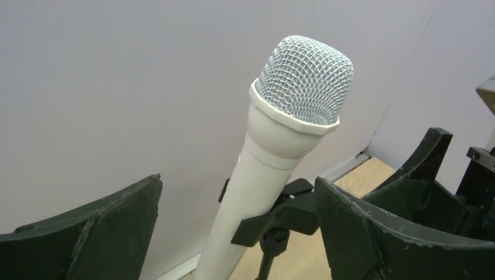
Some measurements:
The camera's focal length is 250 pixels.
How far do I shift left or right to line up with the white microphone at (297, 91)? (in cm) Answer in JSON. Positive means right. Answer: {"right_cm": 2.9}
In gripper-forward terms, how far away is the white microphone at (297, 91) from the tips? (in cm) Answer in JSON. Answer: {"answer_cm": 1.2}
